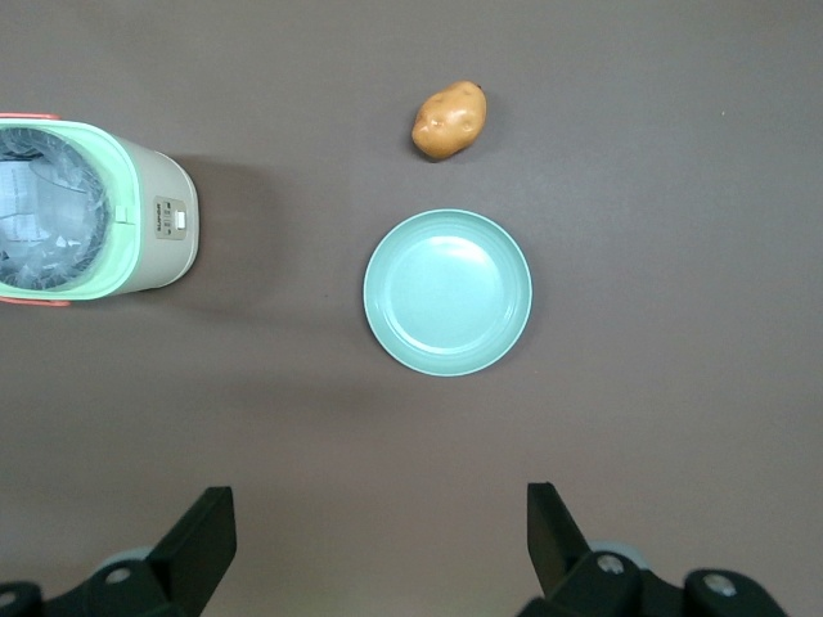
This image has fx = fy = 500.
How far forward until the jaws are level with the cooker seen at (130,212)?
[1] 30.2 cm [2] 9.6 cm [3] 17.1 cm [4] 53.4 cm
1
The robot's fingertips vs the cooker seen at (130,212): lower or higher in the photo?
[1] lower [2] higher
1
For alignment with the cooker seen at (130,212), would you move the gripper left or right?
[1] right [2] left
2
